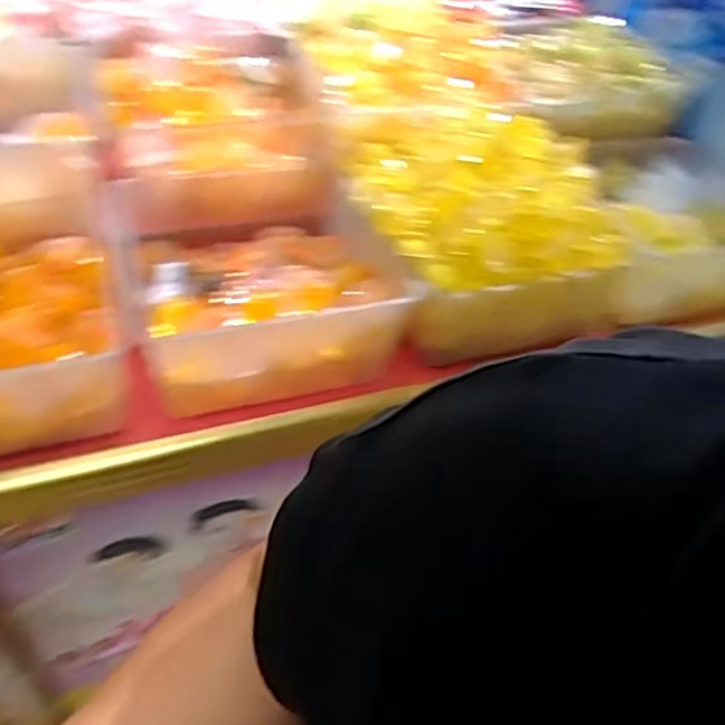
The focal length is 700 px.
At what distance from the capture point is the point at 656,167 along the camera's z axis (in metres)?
1.08

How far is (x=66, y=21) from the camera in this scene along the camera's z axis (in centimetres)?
102.2

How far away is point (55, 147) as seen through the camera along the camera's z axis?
78.8 centimetres

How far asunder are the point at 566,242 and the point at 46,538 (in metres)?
0.70

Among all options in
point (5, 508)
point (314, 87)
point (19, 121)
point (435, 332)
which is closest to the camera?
point (5, 508)

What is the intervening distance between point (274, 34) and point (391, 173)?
1.320 ft

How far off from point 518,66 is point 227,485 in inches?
30.29

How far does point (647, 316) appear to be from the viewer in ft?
3.06

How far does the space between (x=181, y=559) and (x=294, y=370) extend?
37.2 cm

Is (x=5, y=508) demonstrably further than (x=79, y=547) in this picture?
No

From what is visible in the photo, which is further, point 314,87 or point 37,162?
point 314,87

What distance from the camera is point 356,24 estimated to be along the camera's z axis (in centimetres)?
113.5

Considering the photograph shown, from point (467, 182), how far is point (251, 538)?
0.56m

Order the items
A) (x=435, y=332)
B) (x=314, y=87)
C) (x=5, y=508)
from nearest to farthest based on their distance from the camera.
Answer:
1. (x=5, y=508)
2. (x=435, y=332)
3. (x=314, y=87)

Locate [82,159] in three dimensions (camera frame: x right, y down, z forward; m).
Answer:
(-0.328, -0.238, 0.819)

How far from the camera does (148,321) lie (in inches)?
31.26

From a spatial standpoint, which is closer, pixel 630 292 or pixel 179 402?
pixel 179 402

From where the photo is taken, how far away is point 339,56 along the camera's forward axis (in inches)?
42.79

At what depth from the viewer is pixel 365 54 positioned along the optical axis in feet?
3.61

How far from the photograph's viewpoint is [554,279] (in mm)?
816

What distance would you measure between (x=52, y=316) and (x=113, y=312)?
0.206ft

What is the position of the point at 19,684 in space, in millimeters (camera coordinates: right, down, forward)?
(-499, 468, 1017)

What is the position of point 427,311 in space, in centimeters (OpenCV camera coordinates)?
(7.4, -5.8, 79.1)
